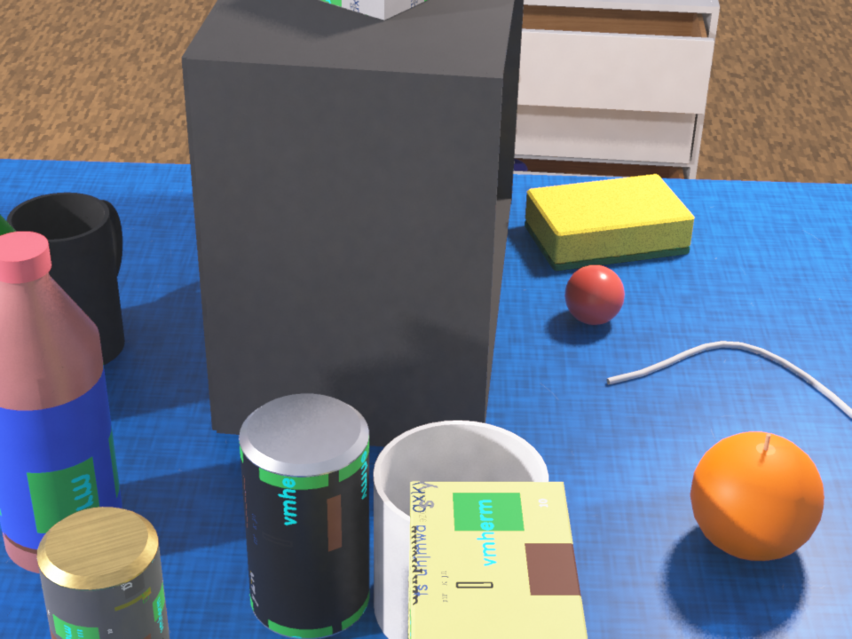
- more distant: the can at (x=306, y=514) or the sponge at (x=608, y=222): sponge
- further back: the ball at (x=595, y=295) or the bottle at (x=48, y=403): ball
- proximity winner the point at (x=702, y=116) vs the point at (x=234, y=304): point at (x=234, y=304)
